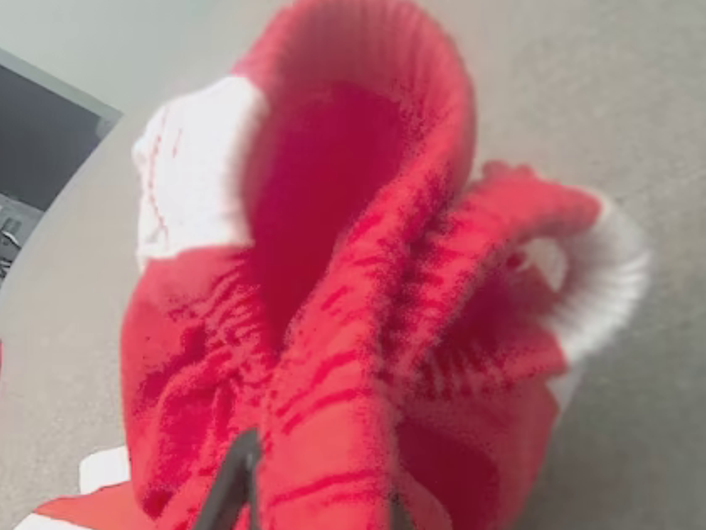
What distance is the spot at (688, 234) from the camera at?
=> Around 6.6 in.
How far from the camera would you say the spot at (56, 458) is?
=> Around 15.4 in.
Which is closer to the camera if you compare the spot at (14, 19) and the spot at (172, 167)?
=> The spot at (172, 167).
Let me know the depth of the spot at (69, 355).
=> Around 17.0 in.
depth from camera for the spot at (701, 450)
=> Around 5.9 in.
Estimate the real-world distance between the spot at (69, 355) and the spot at (172, 167).
=> Around 13.7 in.
I'm wondering how far the spot at (701, 450) is from the spot at (9, 313).
=> Around 21.4 in.
What's the as-the-crow-flies distance from the spot at (688, 234) to the spot at (56, 458)?
=> Around 12.7 in.
